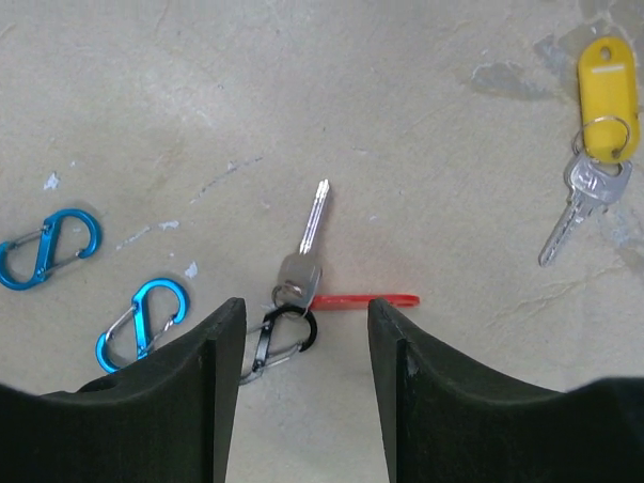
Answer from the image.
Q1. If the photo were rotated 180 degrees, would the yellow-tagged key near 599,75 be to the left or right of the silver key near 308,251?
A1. left

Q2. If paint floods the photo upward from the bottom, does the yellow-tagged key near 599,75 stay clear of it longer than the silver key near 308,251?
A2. yes

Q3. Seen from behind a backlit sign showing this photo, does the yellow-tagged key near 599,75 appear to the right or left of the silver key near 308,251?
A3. left

